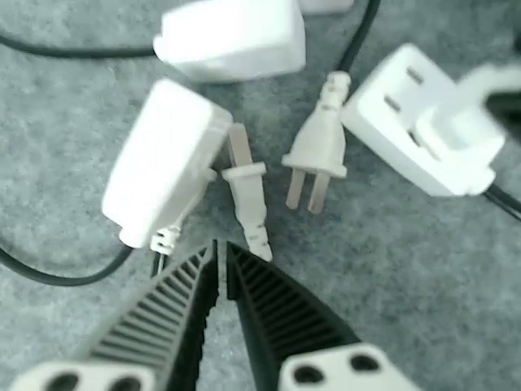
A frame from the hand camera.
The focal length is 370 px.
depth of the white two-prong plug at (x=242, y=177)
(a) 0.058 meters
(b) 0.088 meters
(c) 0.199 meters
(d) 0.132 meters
(d)
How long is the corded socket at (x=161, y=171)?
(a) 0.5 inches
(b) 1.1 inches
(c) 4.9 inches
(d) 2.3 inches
(d)
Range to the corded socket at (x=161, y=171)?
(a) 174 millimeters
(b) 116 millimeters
(b)
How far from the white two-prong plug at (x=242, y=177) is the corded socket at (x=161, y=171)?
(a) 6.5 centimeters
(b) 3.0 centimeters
(b)
